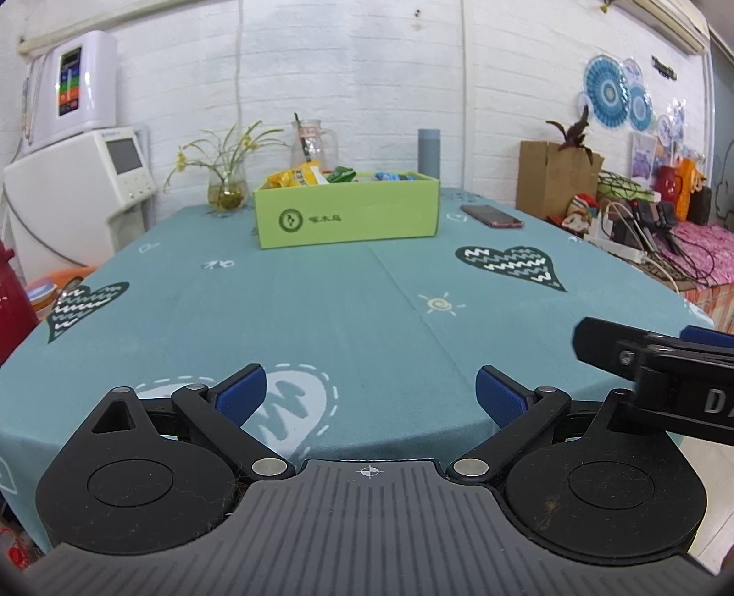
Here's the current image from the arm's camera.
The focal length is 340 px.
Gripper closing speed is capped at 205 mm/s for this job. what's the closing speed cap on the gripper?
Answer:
The gripper closing speed is capped at 205 mm/s.
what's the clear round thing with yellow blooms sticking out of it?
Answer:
It's a glass vase holding flowers.
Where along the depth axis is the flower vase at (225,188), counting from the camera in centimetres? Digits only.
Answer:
77.2
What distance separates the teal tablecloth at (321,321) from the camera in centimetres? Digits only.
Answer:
31.6
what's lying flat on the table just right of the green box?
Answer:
a phone
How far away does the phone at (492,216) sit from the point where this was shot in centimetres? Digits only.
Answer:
65.2
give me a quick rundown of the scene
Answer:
The gripper faces a table with a patterned cloth, with an open box of packaged items toward the far side. A vase of flowers, a glass pitcher, a grey cylinder and a phone are also on the table. Behind it is a white painted brick wall, with white appliances on the left and a cluttered side area with cables on the right.
